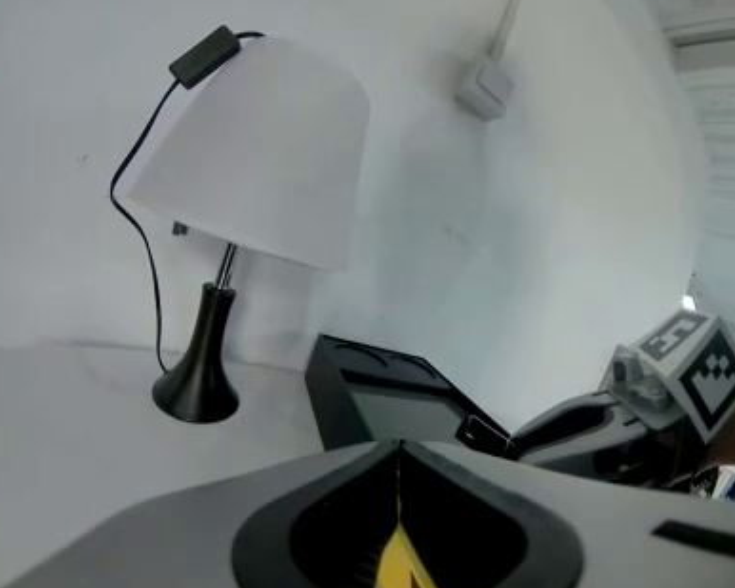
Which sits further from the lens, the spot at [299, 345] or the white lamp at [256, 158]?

Looks like the spot at [299, 345].

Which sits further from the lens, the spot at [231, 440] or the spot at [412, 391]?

Looks like the spot at [412, 391].

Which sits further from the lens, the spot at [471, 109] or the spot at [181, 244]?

Looks like the spot at [471, 109].

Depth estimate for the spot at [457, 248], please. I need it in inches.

Around 20.4 inches.

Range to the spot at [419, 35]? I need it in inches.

Roughly 15.4 inches.

